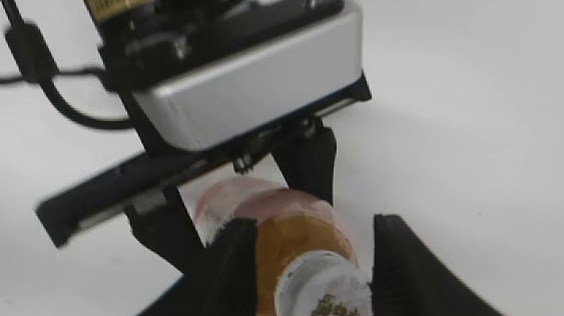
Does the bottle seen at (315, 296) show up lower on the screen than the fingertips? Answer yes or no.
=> Yes.
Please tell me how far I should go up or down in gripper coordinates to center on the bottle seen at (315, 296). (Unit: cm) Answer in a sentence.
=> Move the gripper 2.4 cm down.
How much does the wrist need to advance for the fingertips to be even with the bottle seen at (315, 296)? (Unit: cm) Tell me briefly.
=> About 1.3 cm along the axis.
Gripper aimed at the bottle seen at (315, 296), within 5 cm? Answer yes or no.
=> Yes
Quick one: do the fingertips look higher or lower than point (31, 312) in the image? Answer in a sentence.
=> The fingertips are higher in the image.
